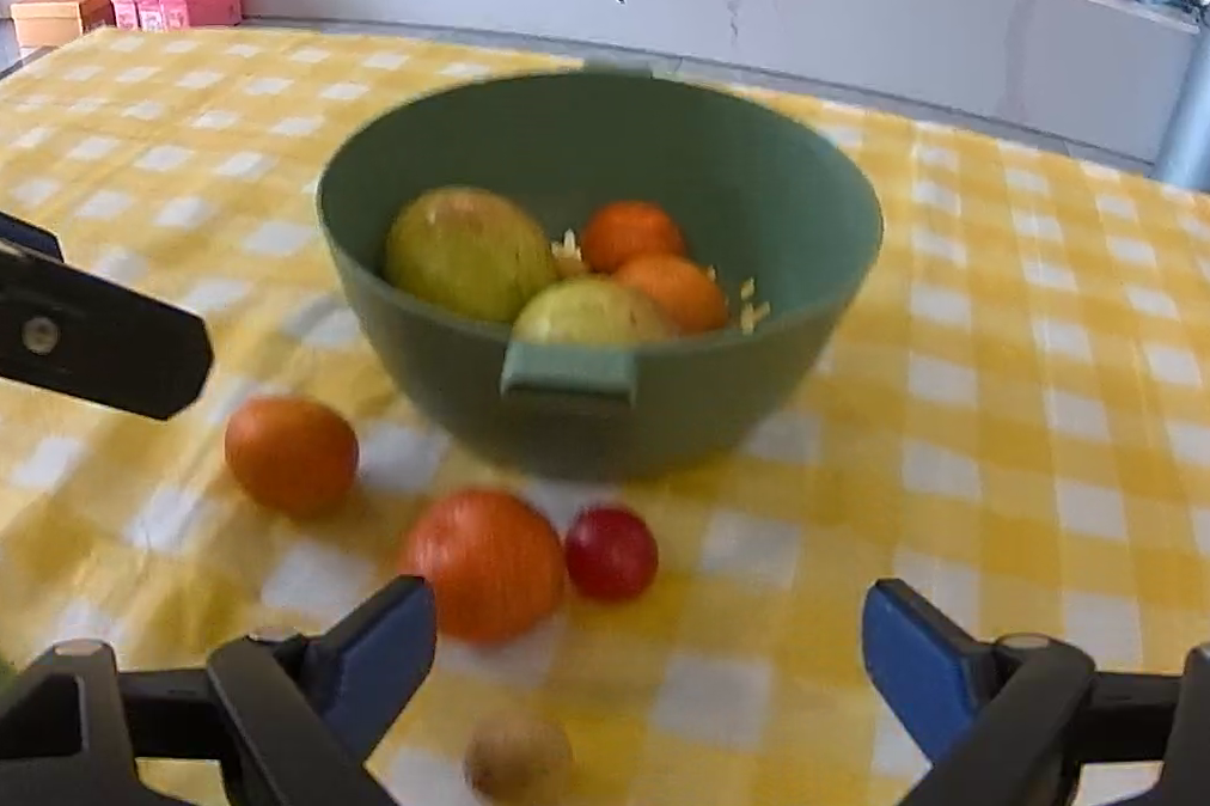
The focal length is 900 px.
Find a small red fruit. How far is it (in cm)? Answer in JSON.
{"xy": [611, 553], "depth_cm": 25.6}
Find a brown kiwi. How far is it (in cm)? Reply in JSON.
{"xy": [518, 759], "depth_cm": 20.2}
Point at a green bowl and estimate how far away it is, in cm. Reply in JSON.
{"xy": [784, 173], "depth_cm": 35.8}
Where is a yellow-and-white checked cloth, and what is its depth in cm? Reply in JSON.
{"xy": [1143, 353], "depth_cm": 39.0}
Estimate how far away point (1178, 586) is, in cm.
28.2
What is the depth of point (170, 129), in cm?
49.3
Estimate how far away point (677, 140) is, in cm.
38.1
